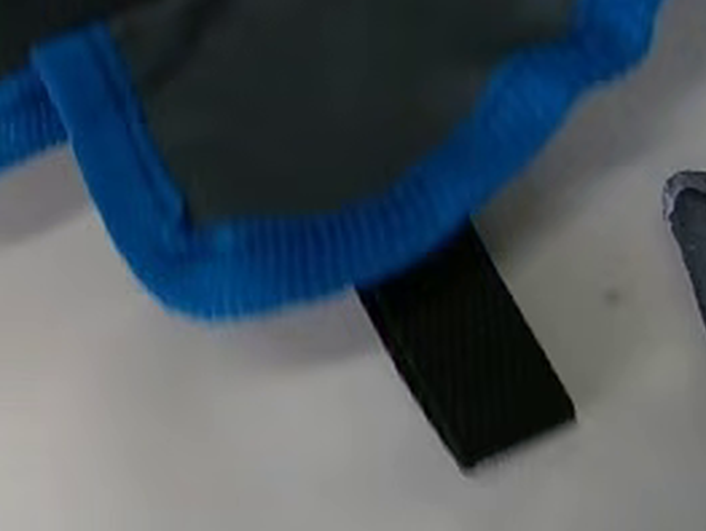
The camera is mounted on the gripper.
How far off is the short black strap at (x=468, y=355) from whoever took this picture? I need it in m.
Approximately 0.123 m
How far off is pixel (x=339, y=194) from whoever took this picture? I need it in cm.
Approximately 12.0 cm
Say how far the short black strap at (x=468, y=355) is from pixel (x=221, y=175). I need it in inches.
Approximately 1.4 in
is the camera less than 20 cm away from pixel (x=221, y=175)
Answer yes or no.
Yes
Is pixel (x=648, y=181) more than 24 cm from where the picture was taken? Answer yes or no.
No
